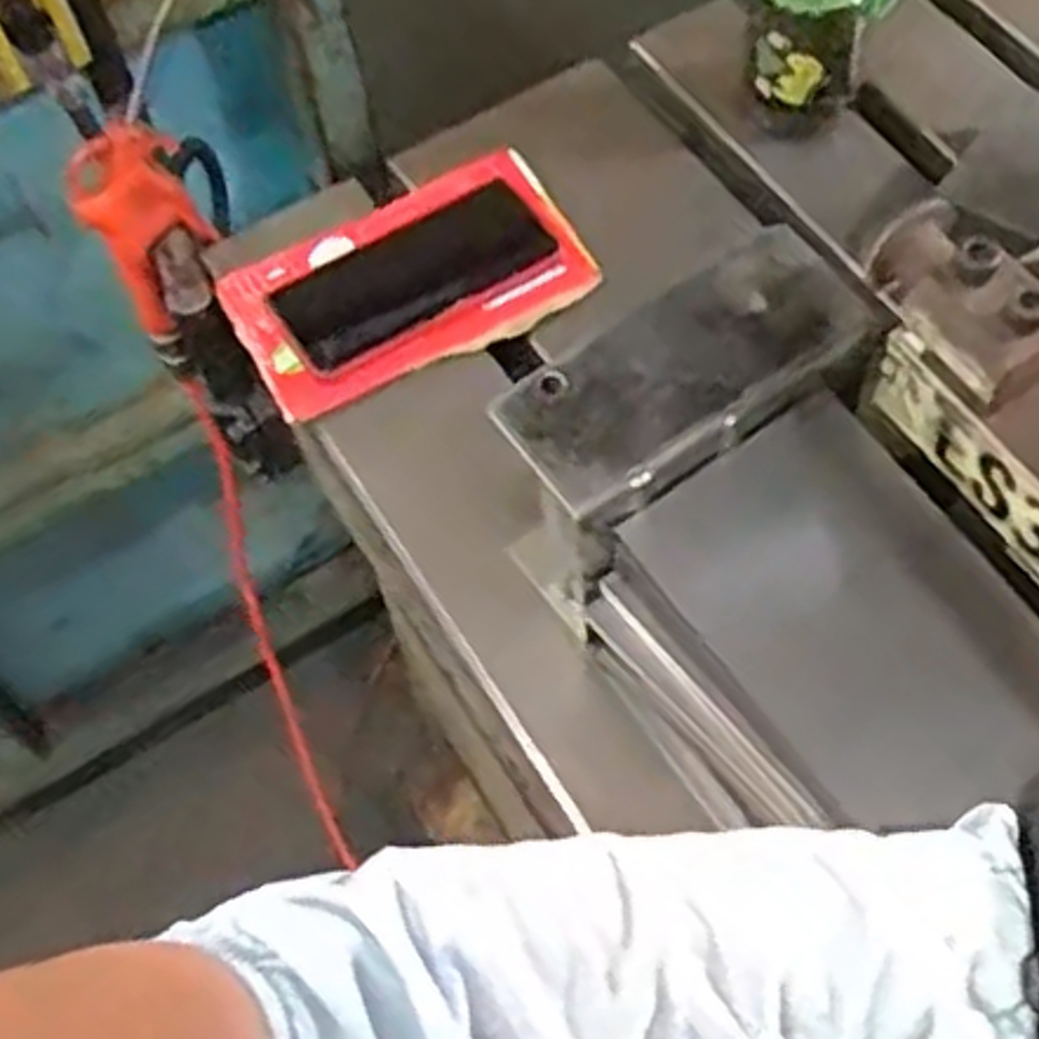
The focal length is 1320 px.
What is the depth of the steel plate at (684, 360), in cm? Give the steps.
Endpoints: (535, 475), (836, 273)
Actual size ≈ 15.8 cm
Size in the image = √((836 − 535)² + (475 − 273)²) = 362 px
Distance = focal length × actual size ÷ size in the image = 1320 × 15.8 ÷ 362 = 57.6 cm
